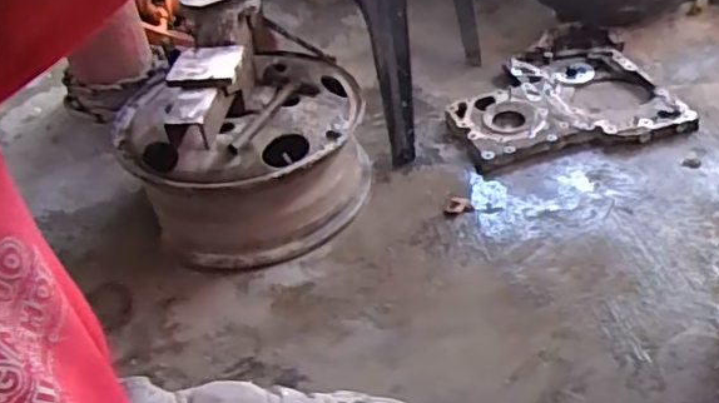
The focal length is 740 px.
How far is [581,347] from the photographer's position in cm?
103.4

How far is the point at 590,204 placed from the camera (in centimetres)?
127.3

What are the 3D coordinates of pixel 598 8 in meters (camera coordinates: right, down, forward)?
(0.573, -0.465, 1.770)

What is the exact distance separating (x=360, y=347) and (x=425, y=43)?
998mm

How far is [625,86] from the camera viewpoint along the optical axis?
155.7 centimetres

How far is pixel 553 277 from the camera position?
113.3cm

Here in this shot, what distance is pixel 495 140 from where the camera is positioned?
141.5cm

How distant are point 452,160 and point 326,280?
38.0cm

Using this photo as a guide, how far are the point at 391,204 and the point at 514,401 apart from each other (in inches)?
18.88

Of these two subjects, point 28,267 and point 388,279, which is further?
point 388,279

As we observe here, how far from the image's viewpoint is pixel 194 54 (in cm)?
120.1

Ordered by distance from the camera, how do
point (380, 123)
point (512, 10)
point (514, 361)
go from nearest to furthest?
point (514, 361) → point (380, 123) → point (512, 10)

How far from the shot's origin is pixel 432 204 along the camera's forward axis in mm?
1333

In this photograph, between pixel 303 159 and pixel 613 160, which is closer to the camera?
pixel 303 159

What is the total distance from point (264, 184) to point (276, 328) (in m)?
0.23

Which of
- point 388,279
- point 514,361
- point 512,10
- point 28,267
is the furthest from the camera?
point 512,10

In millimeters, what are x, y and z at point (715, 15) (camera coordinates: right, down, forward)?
(860, -449, 1778)

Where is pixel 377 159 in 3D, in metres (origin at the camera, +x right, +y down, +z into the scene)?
(0.037, -0.086, 1.514)

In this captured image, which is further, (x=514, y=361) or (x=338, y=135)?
(x=338, y=135)

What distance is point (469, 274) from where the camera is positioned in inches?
45.95

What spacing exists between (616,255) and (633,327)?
0.16 metres

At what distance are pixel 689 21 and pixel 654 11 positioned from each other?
0.12 meters

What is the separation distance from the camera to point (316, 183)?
4.107 feet
